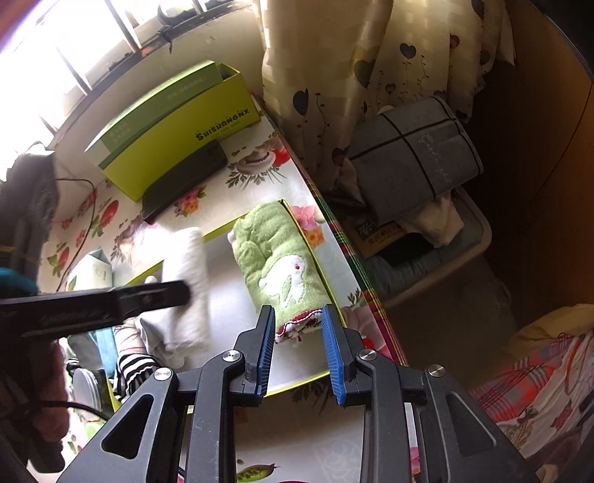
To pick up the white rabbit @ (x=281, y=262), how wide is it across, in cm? 3 centimetres
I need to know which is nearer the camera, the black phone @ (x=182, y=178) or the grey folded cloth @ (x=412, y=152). the black phone
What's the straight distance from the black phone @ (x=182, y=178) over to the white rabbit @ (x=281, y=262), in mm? 246 millimetres
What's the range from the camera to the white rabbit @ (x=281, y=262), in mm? 168 millimetres
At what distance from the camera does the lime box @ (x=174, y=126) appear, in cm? 27 centimetres
